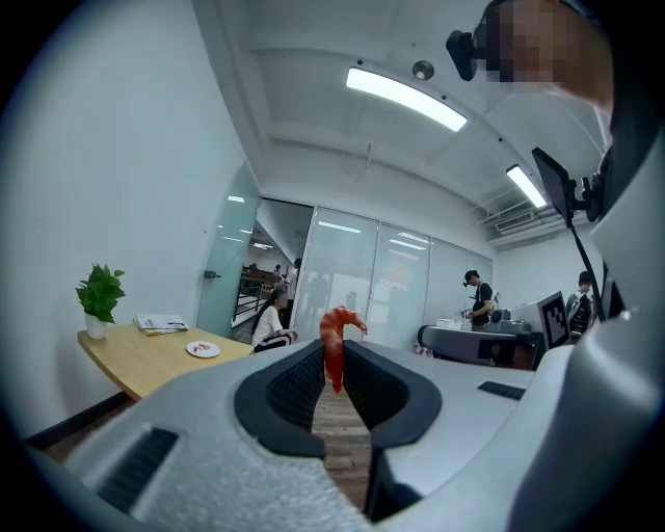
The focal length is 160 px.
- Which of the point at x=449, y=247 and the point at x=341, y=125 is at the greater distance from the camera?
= point at x=449, y=247
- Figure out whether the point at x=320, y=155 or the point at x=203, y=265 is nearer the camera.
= point at x=203, y=265
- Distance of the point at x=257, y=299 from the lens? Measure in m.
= 4.04
